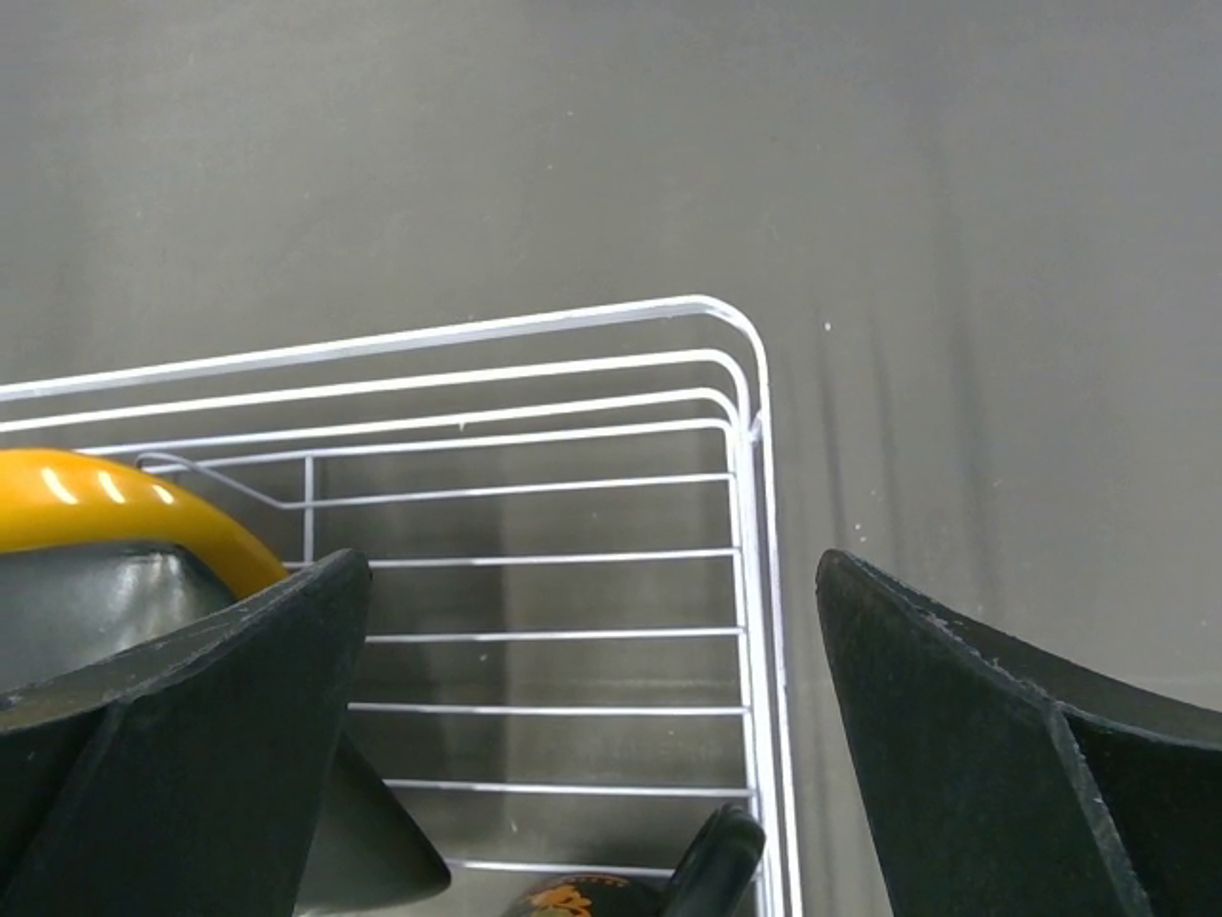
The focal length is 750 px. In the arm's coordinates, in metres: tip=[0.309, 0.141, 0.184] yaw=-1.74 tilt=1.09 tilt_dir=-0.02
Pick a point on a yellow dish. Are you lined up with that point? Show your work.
Yellow dish: at (62, 497)
Where the gripper would land if lowered straight down: (710, 593)
Offset right in the picture ≈ -0.209 m
Offset up in the picture ≈ 0.030 m
Picture right, in the arm's axes = (cos(yaw), sin(yaw)) = (cos(-1.74), sin(-1.74)) = (-0.168, -0.986)
Picture up, in the arm's axes = (-sin(yaw), cos(yaw)) = (0.986, -0.168)
Move = offset right × picture right + offset up × picture up = -0.209 × (-0.168, -0.986) + 0.030 × (0.986, -0.168) = (0.065, 0.201) m
New position = tip + move = (0.309, 0.141) + (0.065, 0.201) = (0.374, 0.342) m
Length of the move = √(0.065² + 0.201²) = 0.211 m
Lined up (within 0.02 m)? 0.211 ≥ 0.02, so no
